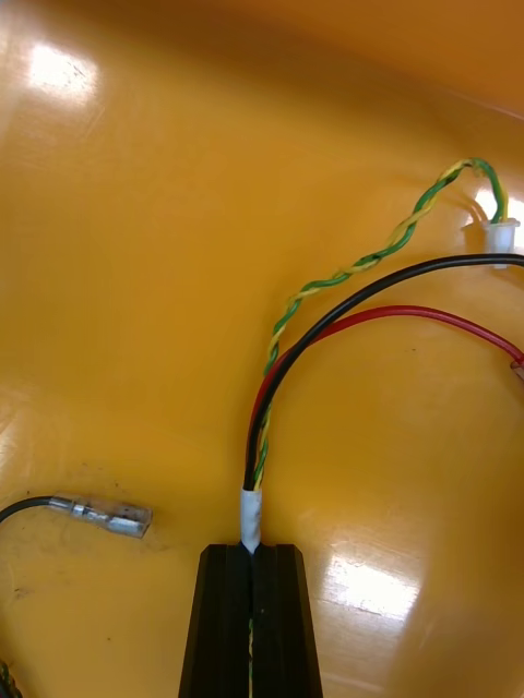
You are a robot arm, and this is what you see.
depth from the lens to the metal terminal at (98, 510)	0.095 metres
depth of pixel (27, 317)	0.087 metres
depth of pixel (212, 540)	0.100 metres
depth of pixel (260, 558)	0.095 metres
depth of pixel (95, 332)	0.087 metres
